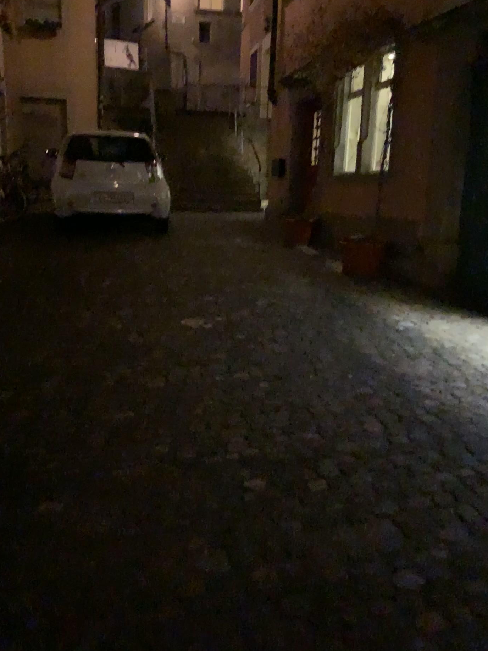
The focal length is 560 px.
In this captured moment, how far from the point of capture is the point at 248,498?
88.5 inches

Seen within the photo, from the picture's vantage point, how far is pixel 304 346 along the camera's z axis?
392cm

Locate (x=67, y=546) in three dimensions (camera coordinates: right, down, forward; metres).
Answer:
(-0.61, 0.77, 1.95)

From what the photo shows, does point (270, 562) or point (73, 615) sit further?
point (270, 562)

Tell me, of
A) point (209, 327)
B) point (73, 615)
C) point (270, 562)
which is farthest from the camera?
point (209, 327)

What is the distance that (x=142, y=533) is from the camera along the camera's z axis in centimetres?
204

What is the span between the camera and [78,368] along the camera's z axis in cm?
348

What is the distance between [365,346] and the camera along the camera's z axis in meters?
3.95

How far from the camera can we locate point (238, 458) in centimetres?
254

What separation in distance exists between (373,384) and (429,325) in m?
1.33

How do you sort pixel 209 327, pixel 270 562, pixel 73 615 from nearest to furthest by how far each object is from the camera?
pixel 73 615, pixel 270 562, pixel 209 327

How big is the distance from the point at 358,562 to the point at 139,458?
1.07 m

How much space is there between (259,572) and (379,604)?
0.38 metres

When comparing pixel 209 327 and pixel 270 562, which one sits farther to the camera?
pixel 209 327

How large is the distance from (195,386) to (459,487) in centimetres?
153

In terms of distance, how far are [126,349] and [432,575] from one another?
2498 mm

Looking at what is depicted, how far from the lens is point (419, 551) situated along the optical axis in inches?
76.2

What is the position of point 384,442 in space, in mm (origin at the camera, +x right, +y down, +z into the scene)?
(666, 555, 2681)

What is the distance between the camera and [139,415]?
2.92m

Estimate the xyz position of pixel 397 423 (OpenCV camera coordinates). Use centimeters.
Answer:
(78, 50, 286)

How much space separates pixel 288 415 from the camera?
2945 millimetres

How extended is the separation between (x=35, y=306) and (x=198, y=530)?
3.06 metres
